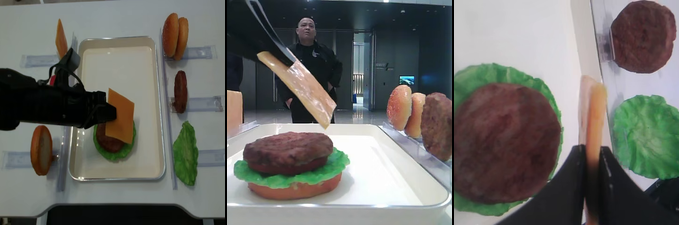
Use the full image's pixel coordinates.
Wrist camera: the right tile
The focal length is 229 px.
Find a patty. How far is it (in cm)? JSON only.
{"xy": [500, 141], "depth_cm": 16.9}
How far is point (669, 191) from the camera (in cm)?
44.4
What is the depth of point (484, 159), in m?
0.16
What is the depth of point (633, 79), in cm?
37.8
